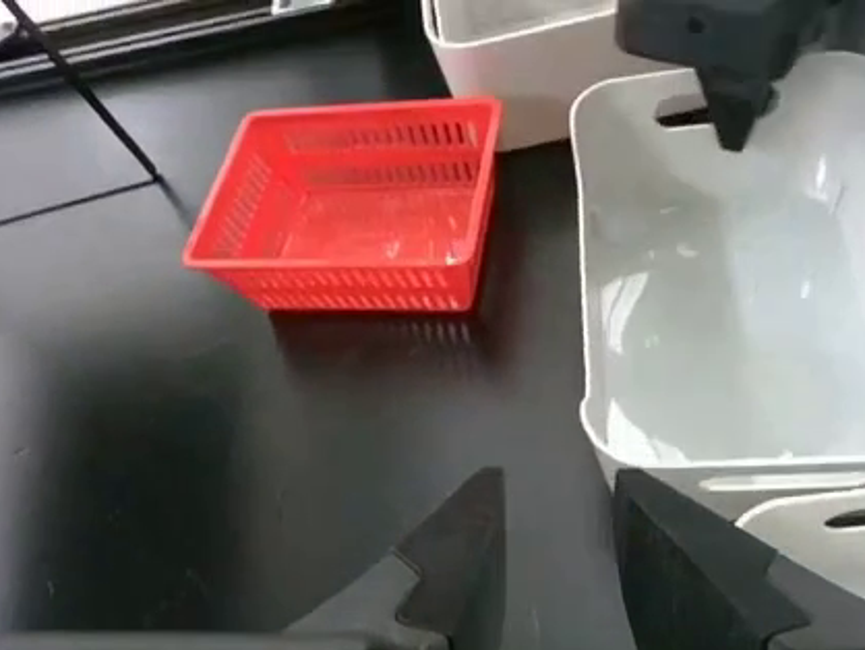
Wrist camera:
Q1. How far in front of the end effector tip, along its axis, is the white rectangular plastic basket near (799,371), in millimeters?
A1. Something like 193 mm.

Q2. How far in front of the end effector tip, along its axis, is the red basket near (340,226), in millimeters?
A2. Something like 312 mm.

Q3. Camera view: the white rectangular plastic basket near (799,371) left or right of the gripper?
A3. I'd say right.

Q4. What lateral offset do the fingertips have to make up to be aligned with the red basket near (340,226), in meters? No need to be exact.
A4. About 0.11 m to the left.

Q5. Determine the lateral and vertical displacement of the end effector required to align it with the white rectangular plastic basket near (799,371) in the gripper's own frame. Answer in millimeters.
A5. It's 126 mm to the right and 46 mm down in the gripper's frame.

